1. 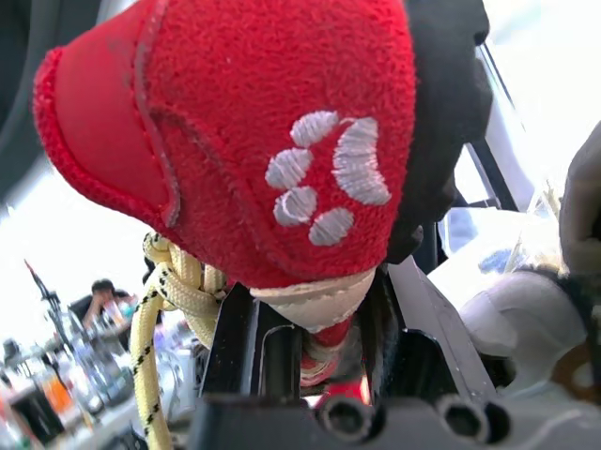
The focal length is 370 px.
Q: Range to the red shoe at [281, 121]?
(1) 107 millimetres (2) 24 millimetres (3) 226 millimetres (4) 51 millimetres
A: 4
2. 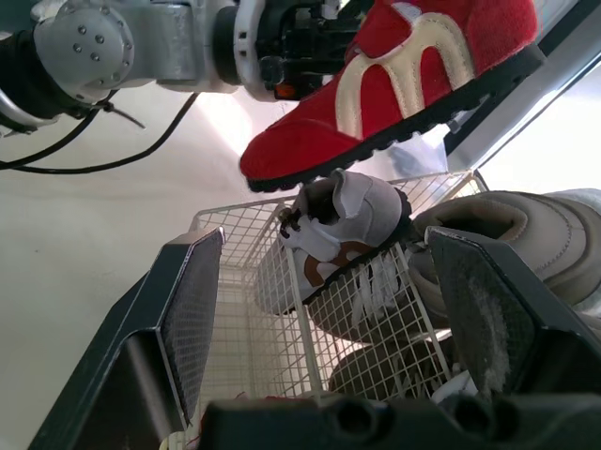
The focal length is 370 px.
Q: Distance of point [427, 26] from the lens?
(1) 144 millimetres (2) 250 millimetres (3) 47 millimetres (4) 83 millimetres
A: 1
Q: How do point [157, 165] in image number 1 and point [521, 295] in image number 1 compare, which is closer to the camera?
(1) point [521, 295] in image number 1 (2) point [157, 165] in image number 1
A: 2
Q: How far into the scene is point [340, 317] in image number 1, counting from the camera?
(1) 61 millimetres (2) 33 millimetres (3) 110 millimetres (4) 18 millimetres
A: 1
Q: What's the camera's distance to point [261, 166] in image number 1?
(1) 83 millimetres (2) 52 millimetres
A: 2
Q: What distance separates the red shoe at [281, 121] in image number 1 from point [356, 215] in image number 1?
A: 17 millimetres
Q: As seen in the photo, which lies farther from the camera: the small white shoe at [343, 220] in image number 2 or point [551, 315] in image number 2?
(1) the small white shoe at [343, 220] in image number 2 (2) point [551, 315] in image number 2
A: 1
